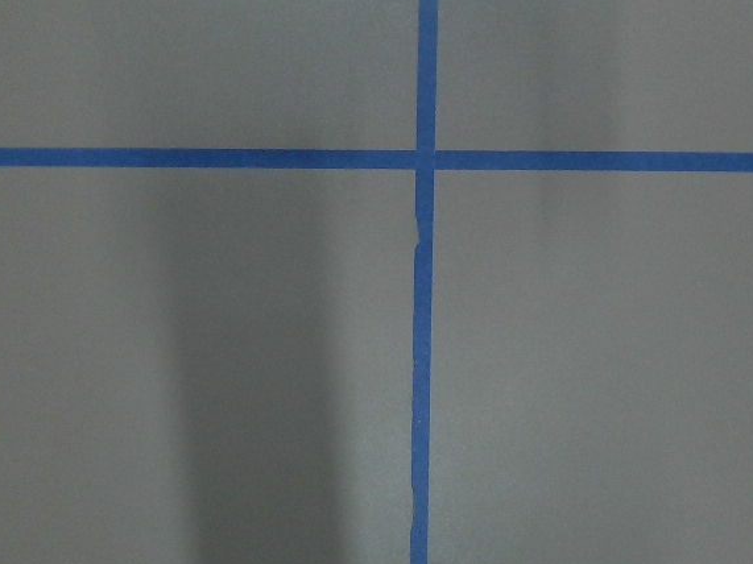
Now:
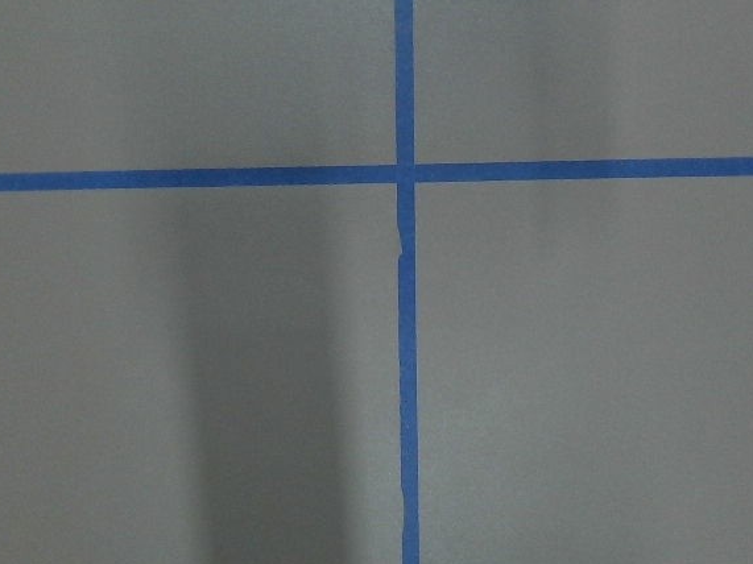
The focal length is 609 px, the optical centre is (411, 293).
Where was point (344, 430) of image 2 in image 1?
[354, 424]
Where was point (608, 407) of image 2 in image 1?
[625, 406]
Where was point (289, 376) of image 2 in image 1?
[298, 367]
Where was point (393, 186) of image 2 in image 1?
[412, 172]
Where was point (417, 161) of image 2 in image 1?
[438, 147]
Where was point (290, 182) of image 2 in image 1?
[304, 165]
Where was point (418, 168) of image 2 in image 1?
[439, 154]
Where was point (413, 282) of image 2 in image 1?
[429, 273]
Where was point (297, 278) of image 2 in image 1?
[308, 266]
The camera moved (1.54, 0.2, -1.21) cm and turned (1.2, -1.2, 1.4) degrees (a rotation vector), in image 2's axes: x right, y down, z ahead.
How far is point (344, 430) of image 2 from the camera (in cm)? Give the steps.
In image 1: (354, 424)
Lens distortion: small
Corrected for the turn = (354, 424) rotated by (-1.2, 1.2, -1.4) degrees = (370, 438)
Disparity in x = 370 - 344 = 26 px
Pixels from centre = 370 - 411 = -41 px
Depth = (focal length × move right - pixels from centre × move ahead) / disparity = (609 × 1.54 - (-41) × (-1.21)) / 26 = (937.86 - 49.61) / 26 = 888.25 / 26 = 34.2 cm
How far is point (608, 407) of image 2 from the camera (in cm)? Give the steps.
In image 1: (625, 406)
Lens distortion: small
Corrected for the turn = (625, 406) rotated by (-1.2, 1.2, -1.4) degrees = (643, 415)
Disparity in x = 643 - 608 = 35 px
Pixels from centre = 643 - 411 = 232 px
Depth = (focal length × move right - pixels from centre × move ahead) / disparity = (609 × 1.54 - 232 × (-1.21)) / 35 = (937.86 - (-280.72)) / 35 = 1218.58 / 35 = 34.8 cm
